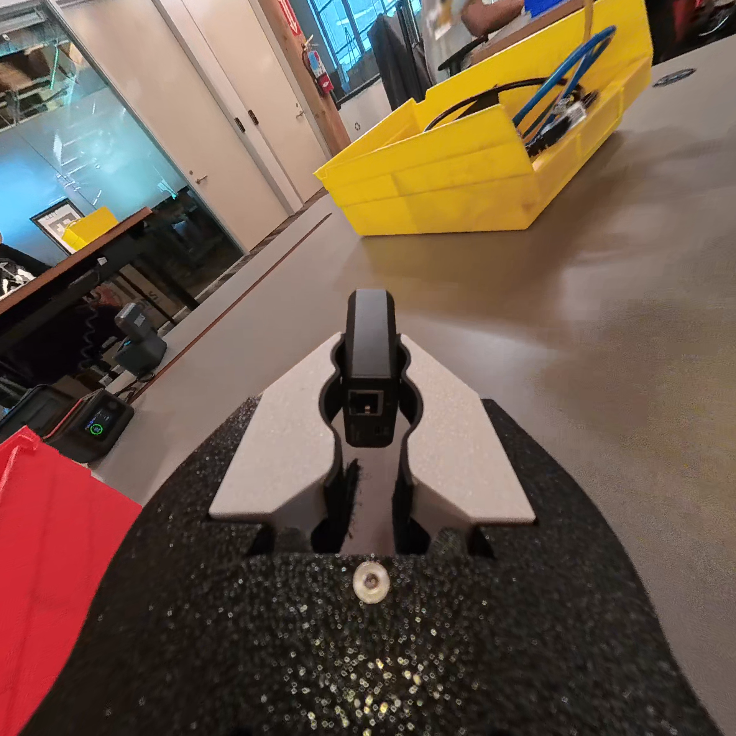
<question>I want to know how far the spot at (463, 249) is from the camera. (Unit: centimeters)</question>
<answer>The depth is 30.8cm.</answer>
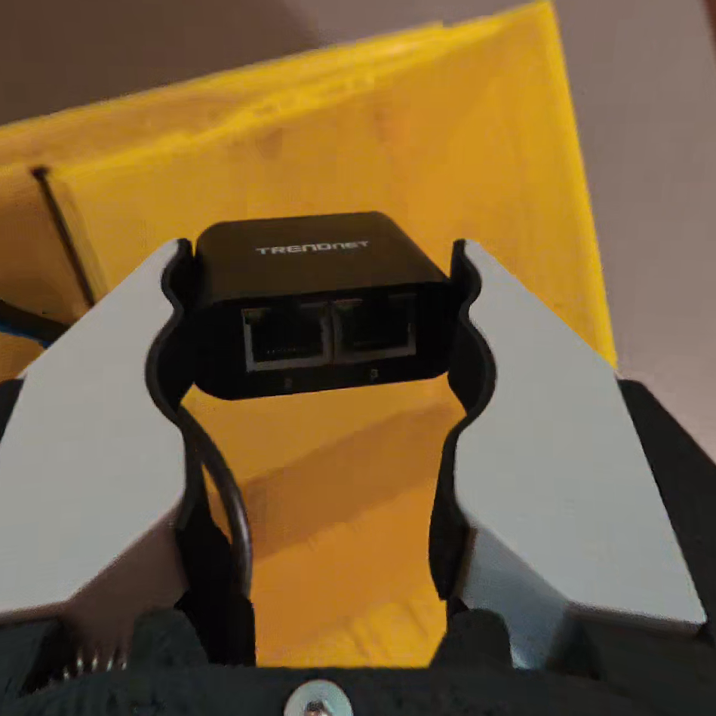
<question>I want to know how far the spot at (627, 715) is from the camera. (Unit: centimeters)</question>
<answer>The depth is 5.5cm.</answer>
